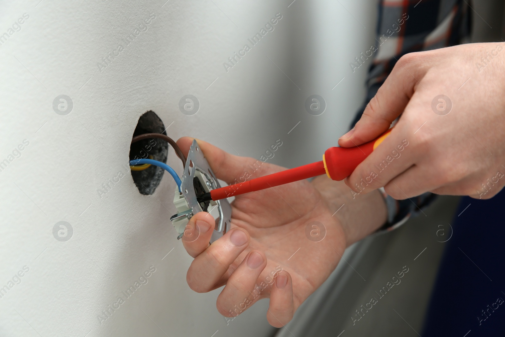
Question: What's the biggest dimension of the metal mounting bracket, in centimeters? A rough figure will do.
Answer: About 8 cm.

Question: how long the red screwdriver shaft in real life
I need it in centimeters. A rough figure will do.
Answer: About 9 cm.

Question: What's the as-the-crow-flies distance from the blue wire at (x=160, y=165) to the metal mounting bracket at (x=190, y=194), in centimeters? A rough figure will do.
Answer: About 3 cm.

